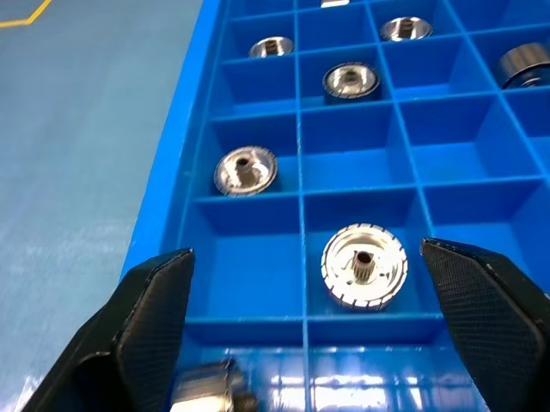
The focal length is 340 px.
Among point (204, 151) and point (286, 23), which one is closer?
point (204, 151)

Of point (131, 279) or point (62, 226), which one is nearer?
point (131, 279)

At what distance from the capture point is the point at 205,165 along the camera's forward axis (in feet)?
0.604

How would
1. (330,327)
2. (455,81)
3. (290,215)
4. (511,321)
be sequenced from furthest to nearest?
(455,81) > (290,215) > (330,327) > (511,321)

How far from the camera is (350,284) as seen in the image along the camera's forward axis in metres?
0.148

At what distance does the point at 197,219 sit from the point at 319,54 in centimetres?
13.6

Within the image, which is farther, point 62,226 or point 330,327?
point 62,226

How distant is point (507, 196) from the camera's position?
6.20 inches

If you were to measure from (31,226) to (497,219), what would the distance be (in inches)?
11.09

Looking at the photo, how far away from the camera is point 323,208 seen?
0.557 ft

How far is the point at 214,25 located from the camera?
22.0 cm

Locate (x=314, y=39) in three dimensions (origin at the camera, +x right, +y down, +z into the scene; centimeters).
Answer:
(3.0, -13.2, 25.9)

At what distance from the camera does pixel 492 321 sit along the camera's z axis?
7.1 centimetres

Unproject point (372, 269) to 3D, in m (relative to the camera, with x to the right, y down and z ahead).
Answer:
(0.042, 0.026, 0.147)

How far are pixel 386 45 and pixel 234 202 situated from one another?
14.4cm

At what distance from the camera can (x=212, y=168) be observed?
19.4 cm

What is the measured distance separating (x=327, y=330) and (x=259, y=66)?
0.172m

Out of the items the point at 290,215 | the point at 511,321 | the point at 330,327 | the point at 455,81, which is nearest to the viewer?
the point at 511,321

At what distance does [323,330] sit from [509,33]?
20.7 cm

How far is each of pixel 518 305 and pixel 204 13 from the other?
242mm

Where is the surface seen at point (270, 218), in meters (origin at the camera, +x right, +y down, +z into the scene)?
(-0.003, 0.005, 0.177)

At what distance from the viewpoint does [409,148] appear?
0.544ft

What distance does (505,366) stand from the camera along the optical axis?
6.7 cm
